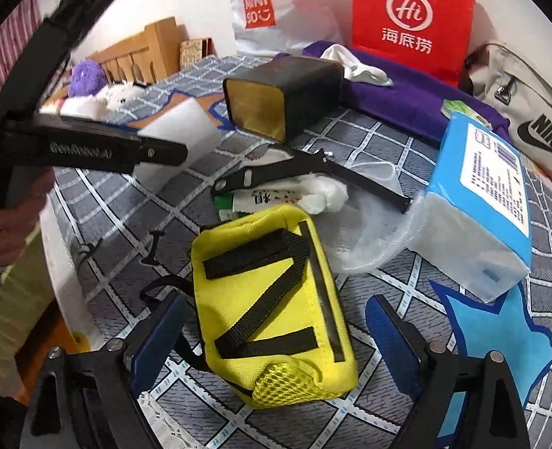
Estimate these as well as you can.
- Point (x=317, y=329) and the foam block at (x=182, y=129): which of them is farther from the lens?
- the foam block at (x=182, y=129)
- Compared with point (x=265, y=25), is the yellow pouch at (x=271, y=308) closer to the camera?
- yes
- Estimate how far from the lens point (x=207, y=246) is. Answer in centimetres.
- 12.8 cm
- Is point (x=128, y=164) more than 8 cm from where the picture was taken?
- yes
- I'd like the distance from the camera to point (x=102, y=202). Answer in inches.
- 7.6 in
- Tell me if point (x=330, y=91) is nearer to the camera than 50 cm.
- yes
